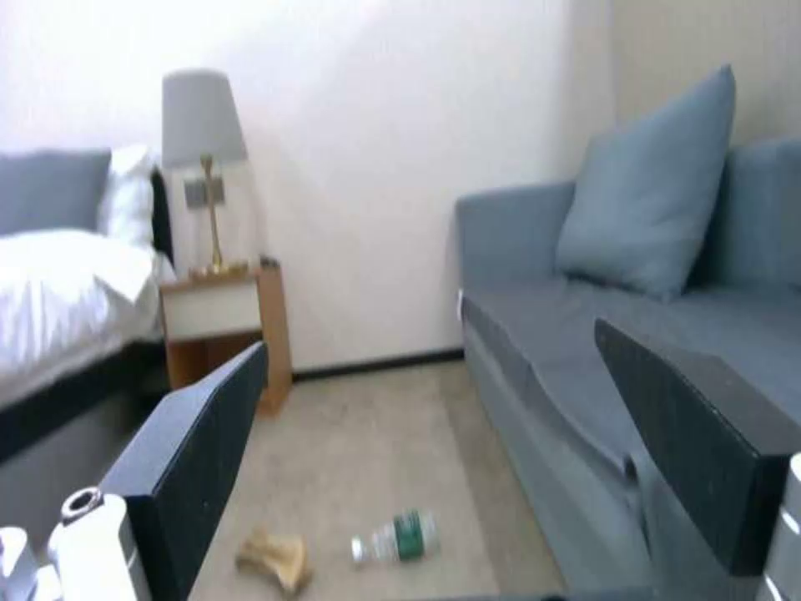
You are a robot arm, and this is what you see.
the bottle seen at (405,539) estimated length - 18 centimeters.
